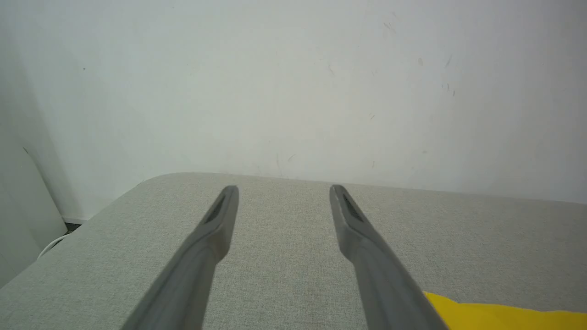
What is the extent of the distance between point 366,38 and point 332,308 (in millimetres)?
519

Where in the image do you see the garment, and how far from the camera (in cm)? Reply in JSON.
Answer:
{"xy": [495, 316], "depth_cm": 19.6}

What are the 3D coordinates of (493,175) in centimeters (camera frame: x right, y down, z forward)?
(54.7, 4.8, 59.9)

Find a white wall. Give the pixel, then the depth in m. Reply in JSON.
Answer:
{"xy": [293, 91], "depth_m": 0.562}

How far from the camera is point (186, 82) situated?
1.895ft

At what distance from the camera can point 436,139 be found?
0.58 meters

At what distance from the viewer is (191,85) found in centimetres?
57.9

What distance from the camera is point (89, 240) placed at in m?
0.32

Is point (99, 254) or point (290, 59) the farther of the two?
point (290, 59)

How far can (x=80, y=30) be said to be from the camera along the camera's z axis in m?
0.55

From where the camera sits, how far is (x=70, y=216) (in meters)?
0.82

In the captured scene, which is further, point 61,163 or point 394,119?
point 61,163

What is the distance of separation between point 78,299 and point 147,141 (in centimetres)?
51.5

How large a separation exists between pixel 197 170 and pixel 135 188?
217mm

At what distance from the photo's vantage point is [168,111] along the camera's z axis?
0.61 metres

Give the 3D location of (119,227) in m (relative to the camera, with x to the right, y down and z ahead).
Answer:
(-0.266, 0.107, 0.340)

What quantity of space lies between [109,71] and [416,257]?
79.4 centimetres

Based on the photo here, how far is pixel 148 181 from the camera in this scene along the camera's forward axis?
0.50 metres

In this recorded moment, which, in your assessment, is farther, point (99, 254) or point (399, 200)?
point (399, 200)
